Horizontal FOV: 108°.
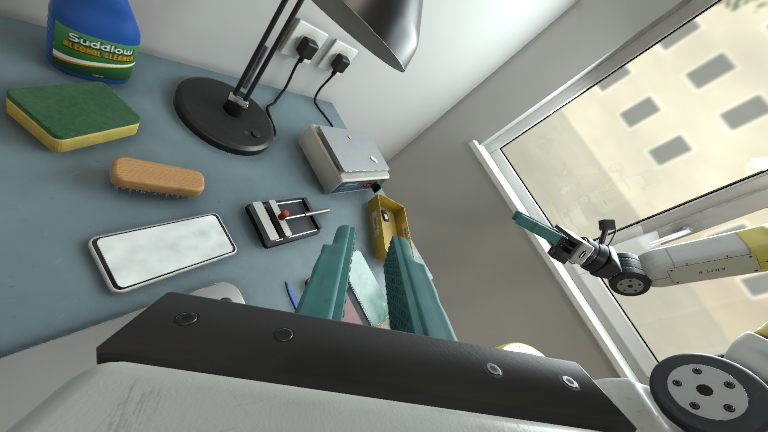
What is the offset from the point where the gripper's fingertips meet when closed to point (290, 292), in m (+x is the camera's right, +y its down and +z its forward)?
(-0.136, 0.098, 0.254)

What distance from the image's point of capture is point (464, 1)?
772 mm

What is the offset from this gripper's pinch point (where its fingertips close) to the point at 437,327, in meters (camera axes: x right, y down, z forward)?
(0.028, 0.018, -0.087)

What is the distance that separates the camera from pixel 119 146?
14.67 inches

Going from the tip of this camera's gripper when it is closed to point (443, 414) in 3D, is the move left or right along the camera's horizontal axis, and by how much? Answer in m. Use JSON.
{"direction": "right", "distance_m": 0.020}

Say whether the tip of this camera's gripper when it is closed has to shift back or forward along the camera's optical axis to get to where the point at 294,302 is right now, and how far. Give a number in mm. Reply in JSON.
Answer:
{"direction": "forward", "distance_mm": 250}

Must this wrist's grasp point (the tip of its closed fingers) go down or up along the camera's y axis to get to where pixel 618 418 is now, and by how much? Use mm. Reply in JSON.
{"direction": "down", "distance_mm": 25}

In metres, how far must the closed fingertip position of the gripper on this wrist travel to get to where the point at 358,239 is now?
0.443

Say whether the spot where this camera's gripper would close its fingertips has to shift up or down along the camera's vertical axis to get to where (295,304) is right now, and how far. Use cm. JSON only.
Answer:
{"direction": "down", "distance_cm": 11.6}

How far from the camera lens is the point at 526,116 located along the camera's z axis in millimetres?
1314

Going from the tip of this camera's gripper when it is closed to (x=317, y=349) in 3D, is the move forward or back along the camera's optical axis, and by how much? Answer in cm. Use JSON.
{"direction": "back", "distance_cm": 12.3}

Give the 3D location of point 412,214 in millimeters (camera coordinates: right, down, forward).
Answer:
(164, -9, 1615)

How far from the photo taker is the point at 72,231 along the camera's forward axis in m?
0.299

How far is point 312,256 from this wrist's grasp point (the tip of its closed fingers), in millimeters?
350

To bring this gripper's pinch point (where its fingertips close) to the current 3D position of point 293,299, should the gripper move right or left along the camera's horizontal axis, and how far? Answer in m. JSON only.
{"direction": "left", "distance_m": 0.131}

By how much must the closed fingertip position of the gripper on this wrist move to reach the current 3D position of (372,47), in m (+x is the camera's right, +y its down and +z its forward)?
(-0.003, -0.193, 0.103)

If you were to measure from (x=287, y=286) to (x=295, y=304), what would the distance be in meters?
0.031

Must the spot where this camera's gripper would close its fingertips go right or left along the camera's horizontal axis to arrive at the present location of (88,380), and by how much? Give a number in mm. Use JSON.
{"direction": "left", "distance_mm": 36}
